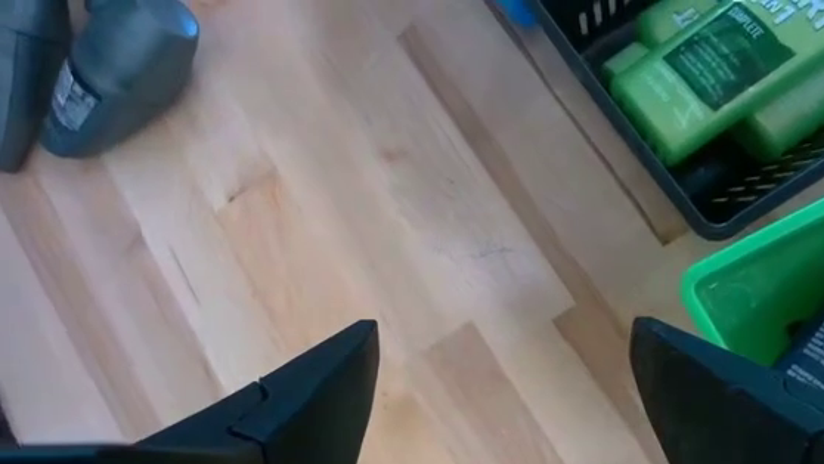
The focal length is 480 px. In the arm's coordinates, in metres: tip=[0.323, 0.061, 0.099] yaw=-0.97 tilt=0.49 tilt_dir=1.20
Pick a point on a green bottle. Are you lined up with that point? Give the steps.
Green bottle: pixel (756, 43)
Where the gripper would land: (564, 316)
Error right in the image ≈ 0.065 m
Error up in the image ≈ 0.089 m
Image right, in the arm's axes = (cos(yaw), sin(yaw)) = (cos(-0.97), sin(-0.97)) = (0.565, -0.825)
Image up, in the arm's axes = (-sin(yaw), cos(yaw)) = (0.825, 0.565)
Move = error right × image right + error up × image up = 0.065 × (0.565, -0.825) + 0.089 × (0.825, 0.565) = (0.110, -0.003) m
Target = tip + move = (0.323, 0.061) + (0.110, -0.003) = (0.433, 0.058) m
Length of the move = √(0.110² + (-0.003)²) = 0.110 m
Lined up (within 0.02 m)? 0.110 ≥ 0.02, so no
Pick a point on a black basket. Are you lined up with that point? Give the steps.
Black basket: pixel (736, 178)
Where the gripper would land: (564, 316)
Error right in the image ≈ 0.068 m
Error up in the image ≈ 0.057 m
Image right, in the arm's axes = (cos(yaw), sin(yaw)) = (cos(-0.97), sin(-0.97)) = (0.565, -0.825)
Image up, in the arm's axes = (-sin(yaw), cos(yaw)) = (0.825, 0.565)
Move = error right × image right + error up × image up = 0.068 × (0.565, -0.825) + 0.057 × (0.825, 0.565) = (0.085, -0.024) m
Target = tip + move = (0.323, 0.061) + (0.085, -0.024) = (0.408, 0.037) m
Length of the move = √(0.085² + (-0.024)²) = 0.088 m
Lined up (within 0.02 m)? 0.088 ≥ 0.02, so no
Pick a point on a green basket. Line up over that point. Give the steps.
Green basket: pixel (759, 287)
Where the gripper would land: (564, 316)
Error right in the image ≈ 0.077 m
Error up in the image ≈ 0.014 m
Image right, in the arm's axes = (cos(yaw), sin(yaw)) = (cos(-0.97), sin(-0.97)) = (0.565, -0.825)
Image up, in the arm's axes = (-sin(yaw), cos(yaw)) = (0.825, 0.565)
Move = error right × image right + error up × image up = 0.077 × (0.565, -0.825) + 0.014 × (0.825, 0.565) = (0.055, -0.056) m
Target = tip + move = (0.323, 0.061) + (0.055, -0.056) = (0.378, 0.005) m
Length of the move = √(0.055² + (-0.056)²) = 0.078 m
Lined up to begin with (within 0.02 m)? 0.078 ≥ 0.02, so no
